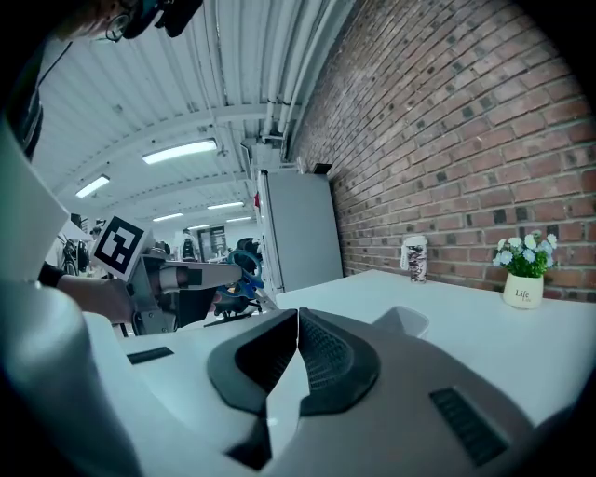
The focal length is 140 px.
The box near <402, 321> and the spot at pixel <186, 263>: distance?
About 36.4 cm.
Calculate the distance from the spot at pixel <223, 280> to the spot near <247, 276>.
About 4.3 cm.
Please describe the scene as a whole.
The photo shows an indoor workspace seen through a wide-angle lens, with a gripper with dark jaws in the foreground. A table beside a brick wall holds a potted plant with flowers and a cylindrical container, while a tall grey cabinet stands behind it. On the left, a device bearing a black-and-white square marker is visible beneath a ceiling with bright strip lights.
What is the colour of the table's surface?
White.
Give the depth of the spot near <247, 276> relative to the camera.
About 21.1 cm.
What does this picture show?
The picture shows a gripper's view of a table beside a brick wall, with a flowering potted plant on it and a workspace in the background.
